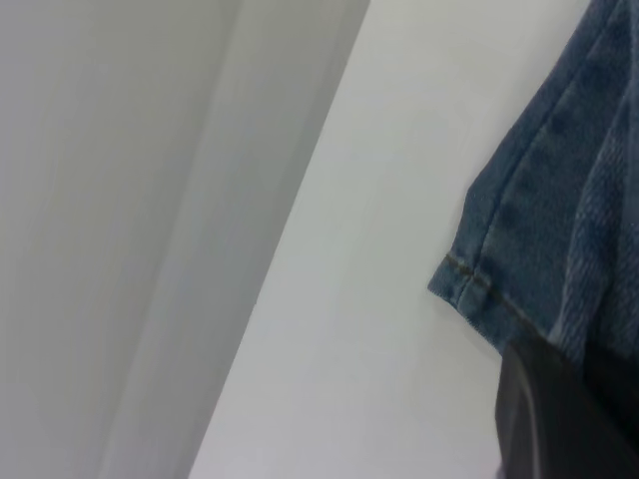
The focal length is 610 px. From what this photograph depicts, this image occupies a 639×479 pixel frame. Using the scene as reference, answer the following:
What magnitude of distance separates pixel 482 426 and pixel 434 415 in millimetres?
22

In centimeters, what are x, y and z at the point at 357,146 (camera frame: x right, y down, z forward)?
(1.6, -5.0, 30.4)

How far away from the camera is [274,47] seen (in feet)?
1.099

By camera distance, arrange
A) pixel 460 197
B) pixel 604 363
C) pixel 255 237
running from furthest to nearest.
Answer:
pixel 255 237
pixel 460 197
pixel 604 363

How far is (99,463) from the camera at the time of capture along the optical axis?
412 mm

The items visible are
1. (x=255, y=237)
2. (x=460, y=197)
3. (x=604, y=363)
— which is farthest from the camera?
(x=255, y=237)

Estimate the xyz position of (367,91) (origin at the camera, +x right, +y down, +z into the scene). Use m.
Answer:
(0.021, -0.077, 0.303)

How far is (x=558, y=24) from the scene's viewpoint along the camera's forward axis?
242mm

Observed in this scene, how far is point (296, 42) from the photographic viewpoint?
1.091 ft

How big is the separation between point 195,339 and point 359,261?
0.141 m

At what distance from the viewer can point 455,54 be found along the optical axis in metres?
0.272

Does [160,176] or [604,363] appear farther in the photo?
[160,176]

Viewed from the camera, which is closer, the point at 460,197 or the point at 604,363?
the point at 604,363

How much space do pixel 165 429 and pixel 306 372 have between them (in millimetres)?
141

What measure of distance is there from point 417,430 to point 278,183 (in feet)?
0.526

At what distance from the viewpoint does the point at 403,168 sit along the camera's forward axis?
0.933ft

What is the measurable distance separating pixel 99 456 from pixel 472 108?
32.6 cm

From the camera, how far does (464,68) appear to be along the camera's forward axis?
26.8cm

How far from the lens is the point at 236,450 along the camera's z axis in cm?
34.3

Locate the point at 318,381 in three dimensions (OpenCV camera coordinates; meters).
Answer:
(-0.004, 0.068, 0.308)

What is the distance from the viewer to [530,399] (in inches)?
4.49

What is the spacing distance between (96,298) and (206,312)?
0.064 metres

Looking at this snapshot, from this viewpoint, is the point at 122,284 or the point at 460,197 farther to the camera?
the point at 122,284
